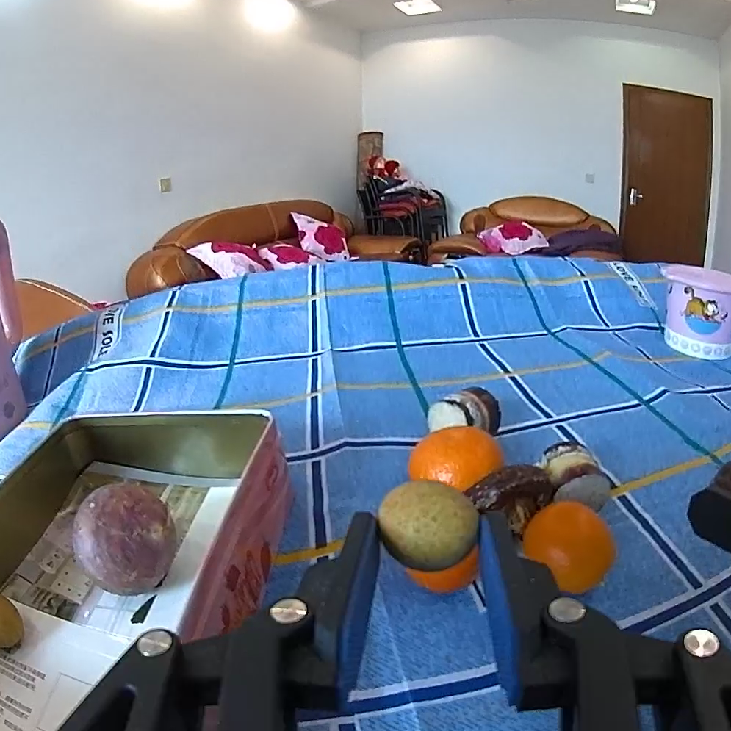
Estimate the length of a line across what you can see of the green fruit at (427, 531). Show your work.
True size: about 2.4 cm
Endpoints: (427, 480), (427, 571)
Apparent size = 571 - 480 = 91 px
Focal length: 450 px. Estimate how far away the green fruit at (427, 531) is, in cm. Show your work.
Distance = focal length * true size / apparent size = 450 * 2.4 / 91 = 11.9 cm
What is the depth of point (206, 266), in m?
2.107
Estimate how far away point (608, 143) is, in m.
3.373
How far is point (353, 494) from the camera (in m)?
0.226
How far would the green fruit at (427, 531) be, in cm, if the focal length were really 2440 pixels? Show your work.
Distance = focal length * true size / apparent size = 2440 * 2.4 / 91 = 64.4 cm
